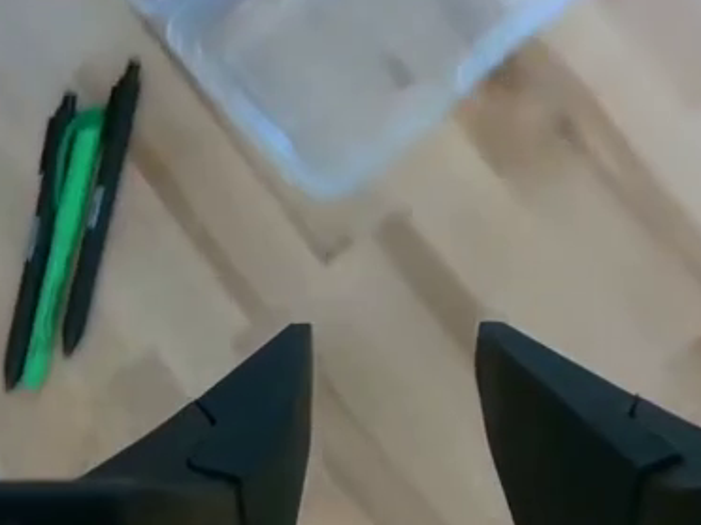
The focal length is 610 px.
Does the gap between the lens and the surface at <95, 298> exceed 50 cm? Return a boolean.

false

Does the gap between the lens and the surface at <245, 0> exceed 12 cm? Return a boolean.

true

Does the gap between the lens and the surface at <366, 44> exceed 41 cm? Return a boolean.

false

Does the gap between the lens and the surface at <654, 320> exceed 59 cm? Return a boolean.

false

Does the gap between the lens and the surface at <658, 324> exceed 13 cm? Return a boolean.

true

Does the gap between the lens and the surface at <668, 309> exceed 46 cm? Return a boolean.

false

